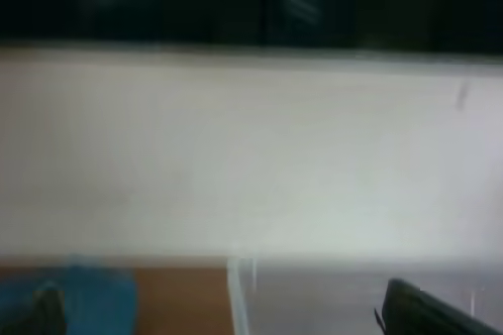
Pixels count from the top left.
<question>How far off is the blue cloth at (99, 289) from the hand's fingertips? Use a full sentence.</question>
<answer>The blue cloth sits 399 mm from the gripper's fingertips.</answer>
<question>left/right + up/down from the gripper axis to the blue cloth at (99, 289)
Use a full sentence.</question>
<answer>The sideways and vertical offset from the gripper's axis to the blue cloth at (99, 289) is 171 mm left and 249 mm down.</answer>
